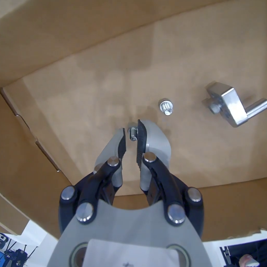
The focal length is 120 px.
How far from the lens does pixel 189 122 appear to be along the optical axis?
0.13 meters

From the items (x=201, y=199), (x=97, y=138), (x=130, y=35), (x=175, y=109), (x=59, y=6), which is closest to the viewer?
(x=59, y=6)

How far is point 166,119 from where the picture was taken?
0.415 feet

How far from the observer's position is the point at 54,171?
0.556 ft

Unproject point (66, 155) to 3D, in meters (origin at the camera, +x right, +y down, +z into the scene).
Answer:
(-0.088, 0.029, 0.161)

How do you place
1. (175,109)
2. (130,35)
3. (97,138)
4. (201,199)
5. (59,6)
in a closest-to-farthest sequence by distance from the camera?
1. (59,6)
2. (201,199)
3. (130,35)
4. (175,109)
5. (97,138)

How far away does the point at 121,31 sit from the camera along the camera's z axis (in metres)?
0.09

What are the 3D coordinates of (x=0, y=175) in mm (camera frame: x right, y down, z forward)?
(-128, 42, 107)

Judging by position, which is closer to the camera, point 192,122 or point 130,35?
point 130,35

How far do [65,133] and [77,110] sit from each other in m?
0.04

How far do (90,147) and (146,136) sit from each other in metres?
0.08

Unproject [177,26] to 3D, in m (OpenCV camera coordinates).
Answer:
(0.034, -0.082, 0.088)

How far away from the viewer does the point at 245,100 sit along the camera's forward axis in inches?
4.42

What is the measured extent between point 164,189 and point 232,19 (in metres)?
0.13

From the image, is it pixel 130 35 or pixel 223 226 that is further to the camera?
pixel 223 226

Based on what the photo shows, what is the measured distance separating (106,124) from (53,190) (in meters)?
0.12

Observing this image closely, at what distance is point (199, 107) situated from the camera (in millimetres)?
118

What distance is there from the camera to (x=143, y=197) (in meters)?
0.19

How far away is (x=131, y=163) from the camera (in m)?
0.16

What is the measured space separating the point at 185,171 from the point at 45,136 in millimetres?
182

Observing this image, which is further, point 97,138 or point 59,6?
point 97,138

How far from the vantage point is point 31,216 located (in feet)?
0.42
